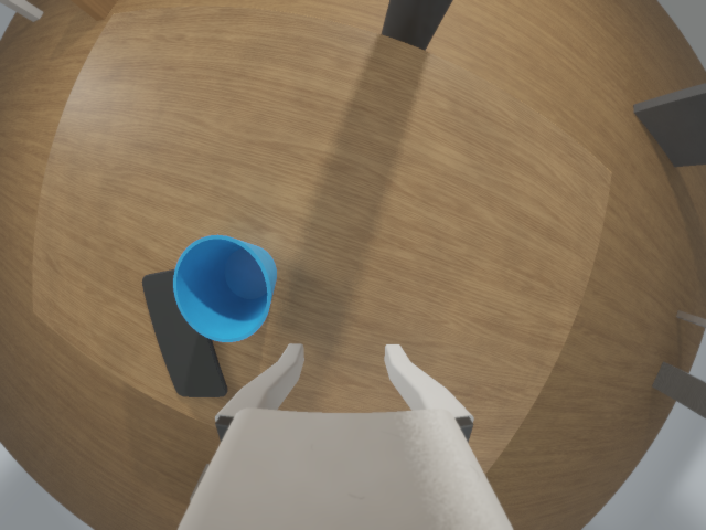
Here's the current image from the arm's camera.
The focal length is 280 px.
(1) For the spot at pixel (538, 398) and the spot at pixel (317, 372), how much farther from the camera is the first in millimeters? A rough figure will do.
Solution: 891
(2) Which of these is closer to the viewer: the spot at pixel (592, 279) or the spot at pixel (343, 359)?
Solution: spot at pixel (343, 359)
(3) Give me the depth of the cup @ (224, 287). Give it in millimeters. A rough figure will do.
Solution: 270
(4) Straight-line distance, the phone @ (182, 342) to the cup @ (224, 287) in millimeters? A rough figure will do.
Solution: 94
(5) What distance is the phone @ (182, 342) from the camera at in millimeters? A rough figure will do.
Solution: 279
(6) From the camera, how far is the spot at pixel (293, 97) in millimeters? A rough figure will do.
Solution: 258
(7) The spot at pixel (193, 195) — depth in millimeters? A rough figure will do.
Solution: 266
